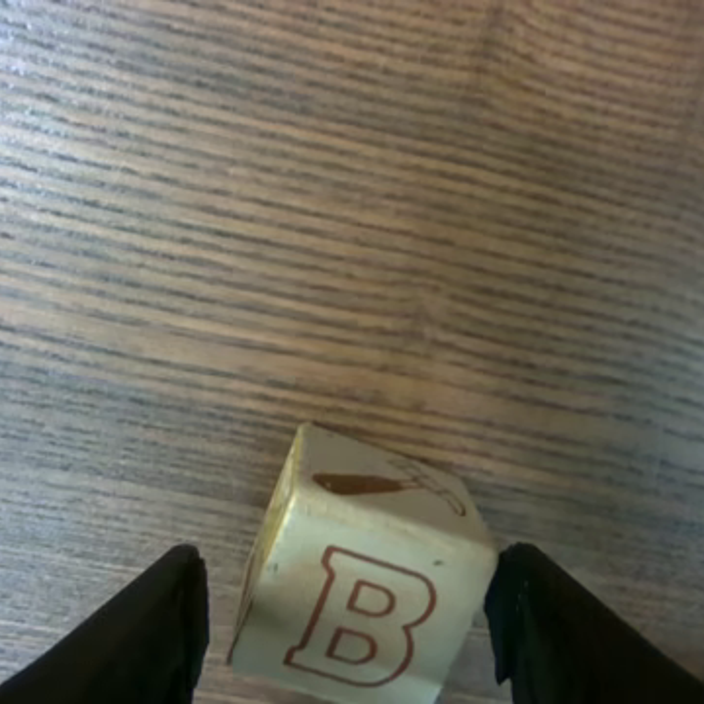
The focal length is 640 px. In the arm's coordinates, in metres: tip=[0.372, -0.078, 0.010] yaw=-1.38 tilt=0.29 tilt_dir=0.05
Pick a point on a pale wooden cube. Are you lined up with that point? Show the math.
Pale wooden cube: pixel (372, 560)
Spot straight below the gripper: (353, 578)
Offset right in the picture ≈ 0.002 m
Offset up in the picture ≈ 0.007 m
Picture right, in the arm's axes = (cos(yaw), sin(yaw)) = (cos(-1.38), sin(-1.38)) = (0.190, -0.982)
Picture up, in the arm's axes = (-sin(yaw), cos(yaw)) = (0.982, 0.190)
Move = offset right × picture right + offset up × picture up = 0.002 × (0.190, -0.982) + 0.007 × (0.982, 0.190) = (0.007, -0.001) m
Goal = tip + move = (0.372, -0.078) + (0.007, -0.001) = (0.379, -0.079) m
Length of the move = √(0.007² + (-0.001)²) = 0.007 m
Lined up (within 0.02 m)? 0.007 < 0.02, so yes
